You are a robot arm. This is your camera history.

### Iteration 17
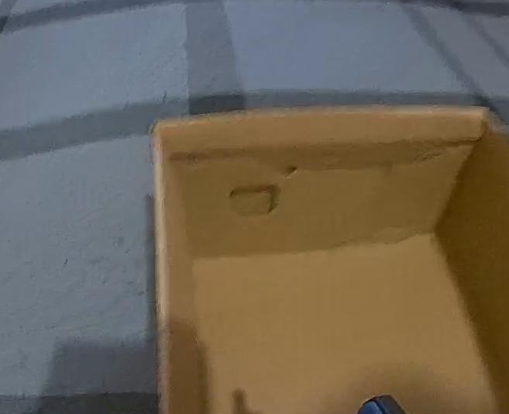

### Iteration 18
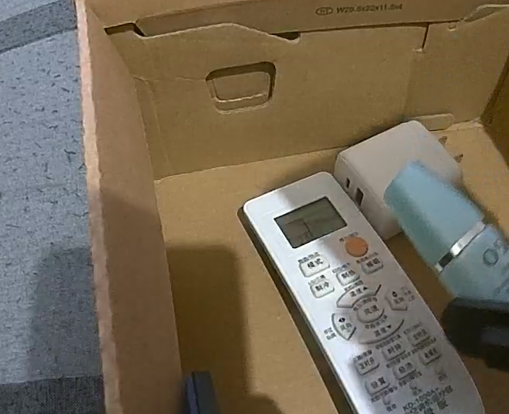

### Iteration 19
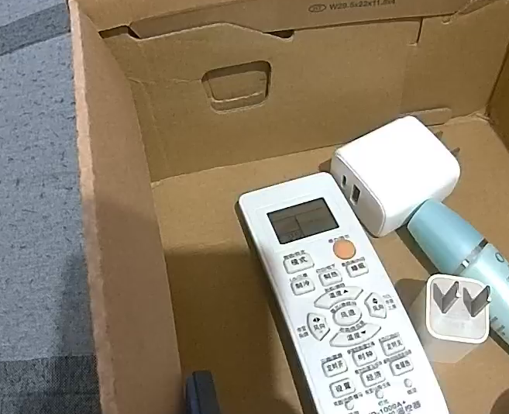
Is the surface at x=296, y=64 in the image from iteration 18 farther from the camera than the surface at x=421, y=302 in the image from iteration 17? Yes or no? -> no
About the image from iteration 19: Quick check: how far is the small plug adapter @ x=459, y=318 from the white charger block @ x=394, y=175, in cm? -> 6.9
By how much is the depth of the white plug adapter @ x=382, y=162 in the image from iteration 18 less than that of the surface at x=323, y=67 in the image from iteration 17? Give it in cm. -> 30.7
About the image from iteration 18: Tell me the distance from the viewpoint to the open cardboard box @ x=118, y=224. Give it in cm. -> 10.6
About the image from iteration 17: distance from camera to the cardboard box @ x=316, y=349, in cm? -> 28.8
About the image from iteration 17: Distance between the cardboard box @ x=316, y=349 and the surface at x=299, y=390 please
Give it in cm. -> 3.0
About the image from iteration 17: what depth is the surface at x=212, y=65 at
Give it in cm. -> 51.0
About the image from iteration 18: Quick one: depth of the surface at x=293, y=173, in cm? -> 23.8
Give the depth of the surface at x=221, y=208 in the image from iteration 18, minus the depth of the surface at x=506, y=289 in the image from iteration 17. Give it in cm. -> -4.9
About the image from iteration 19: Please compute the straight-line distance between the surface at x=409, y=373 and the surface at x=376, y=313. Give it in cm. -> 2.7
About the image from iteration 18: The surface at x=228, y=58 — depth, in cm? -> 18.8
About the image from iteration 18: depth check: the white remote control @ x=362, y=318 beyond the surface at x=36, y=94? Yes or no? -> no
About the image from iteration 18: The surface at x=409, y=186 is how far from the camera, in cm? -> 15.4
